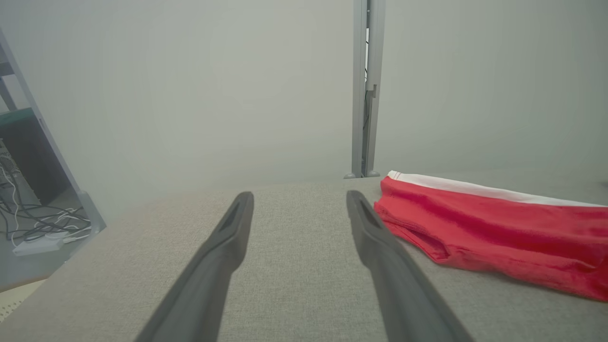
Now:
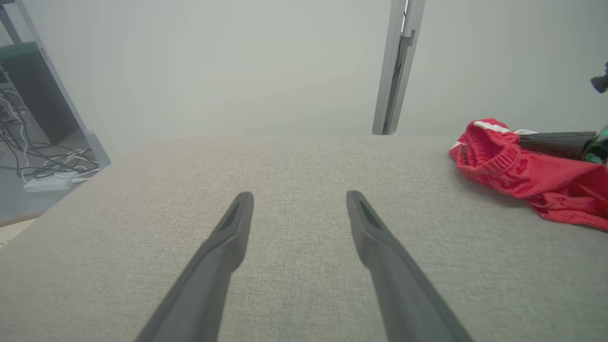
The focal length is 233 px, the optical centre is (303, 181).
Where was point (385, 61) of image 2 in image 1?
[355, 111]
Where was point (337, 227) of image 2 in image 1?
[317, 273]
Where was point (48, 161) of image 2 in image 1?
[38, 222]
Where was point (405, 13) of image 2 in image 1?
[366, 70]
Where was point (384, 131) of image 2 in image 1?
[362, 173]
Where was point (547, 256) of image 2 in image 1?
[498, 281]
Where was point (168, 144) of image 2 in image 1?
[163, 204]
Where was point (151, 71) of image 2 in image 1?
[144, 134]
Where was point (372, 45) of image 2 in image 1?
[342, 99]
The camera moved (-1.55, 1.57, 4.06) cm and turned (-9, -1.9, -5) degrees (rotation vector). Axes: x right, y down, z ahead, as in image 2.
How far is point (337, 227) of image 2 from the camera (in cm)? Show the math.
Same point in image 1: (317, 273)
Lens distortion: small
Corrected for the turn = (317, 273) rotated by (9, 1.9, 5) degrees = (318, 234)
Shift in x = 318 - 337 = -19 px
Pixels from centre = 318 - 303 = 15 px
Depth = (focal length · move right - pixels from centre · move ahead) / shift = (233 · (-1.55) - 15 · 4.06) / (-19) = (-361.15 - 60.9) / (-19) = -422.05 / (-19) = 22.2 cm
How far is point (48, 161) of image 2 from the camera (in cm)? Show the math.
Same point in image 1: (38, 222)
Lens distortion: too large to triangulate
Depth ≈ 105.1 cm
